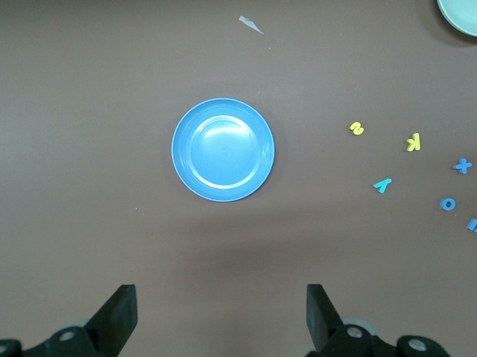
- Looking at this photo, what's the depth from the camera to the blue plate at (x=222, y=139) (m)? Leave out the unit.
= 0.567
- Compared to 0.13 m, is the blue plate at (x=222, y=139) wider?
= Yes
